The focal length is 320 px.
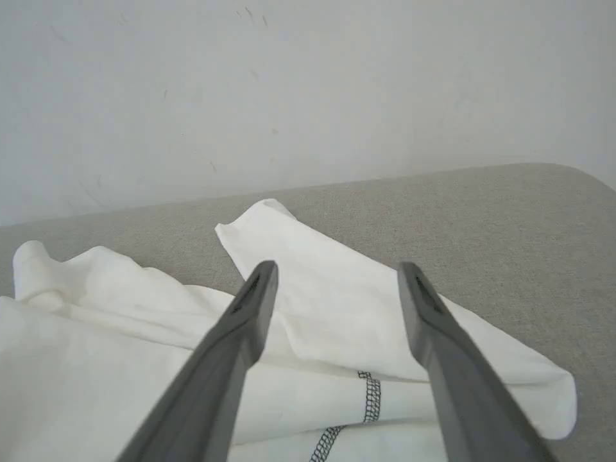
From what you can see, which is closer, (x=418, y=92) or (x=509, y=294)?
(x=509, y=294)

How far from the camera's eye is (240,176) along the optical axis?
23.10 inches

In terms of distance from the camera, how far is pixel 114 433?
0.209 meters

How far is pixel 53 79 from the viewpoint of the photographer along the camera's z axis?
1.650 ft

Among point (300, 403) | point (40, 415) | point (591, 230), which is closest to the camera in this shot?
point (300, 403)

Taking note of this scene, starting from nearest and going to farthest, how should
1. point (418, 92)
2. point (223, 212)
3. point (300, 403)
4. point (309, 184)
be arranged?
point (300, 403) < point (223, 212) < point (418, 92) < point (309, 184)

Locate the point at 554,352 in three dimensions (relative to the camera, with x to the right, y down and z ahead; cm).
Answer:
(16.8, 8.4, 19.8)

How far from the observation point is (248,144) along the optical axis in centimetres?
54.7

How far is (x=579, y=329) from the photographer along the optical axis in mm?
208

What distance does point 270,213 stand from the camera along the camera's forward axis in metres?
0.352

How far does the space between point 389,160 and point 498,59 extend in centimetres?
21.8

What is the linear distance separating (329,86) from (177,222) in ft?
0.964

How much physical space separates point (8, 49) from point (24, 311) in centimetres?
46.0

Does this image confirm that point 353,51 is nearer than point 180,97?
Yes

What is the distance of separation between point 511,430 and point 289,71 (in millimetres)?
498

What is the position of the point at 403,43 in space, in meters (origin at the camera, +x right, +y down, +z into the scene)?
(0.134, -0.265, 0.429)

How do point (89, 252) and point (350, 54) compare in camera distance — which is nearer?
point (89, 252)

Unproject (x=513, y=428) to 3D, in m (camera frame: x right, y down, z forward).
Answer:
(0.042, 0.040, 0.059)

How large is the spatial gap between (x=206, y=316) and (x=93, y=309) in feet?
0.308

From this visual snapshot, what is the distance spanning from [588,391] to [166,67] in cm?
59.7

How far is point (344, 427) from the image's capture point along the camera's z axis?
0.618 feet

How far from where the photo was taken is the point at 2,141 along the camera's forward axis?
577 millimetres

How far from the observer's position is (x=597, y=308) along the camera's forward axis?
21.8cm
